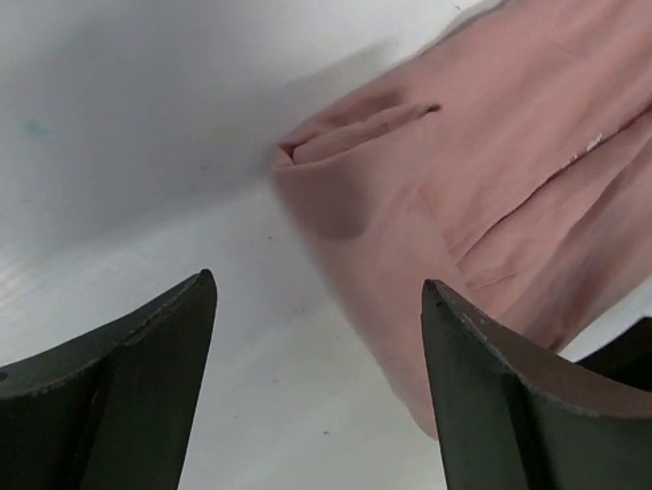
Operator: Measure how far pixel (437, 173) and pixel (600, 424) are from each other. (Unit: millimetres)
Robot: 176 millimetres
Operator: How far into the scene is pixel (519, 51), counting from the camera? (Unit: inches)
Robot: 8.6 inches
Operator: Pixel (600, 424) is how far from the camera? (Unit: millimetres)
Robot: 48 millimetres
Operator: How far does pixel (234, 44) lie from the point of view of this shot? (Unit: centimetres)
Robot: 16.9 centimetres
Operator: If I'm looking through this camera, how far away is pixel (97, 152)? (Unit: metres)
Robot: 0.161 metres
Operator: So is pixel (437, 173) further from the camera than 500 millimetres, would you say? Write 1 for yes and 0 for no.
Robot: 0
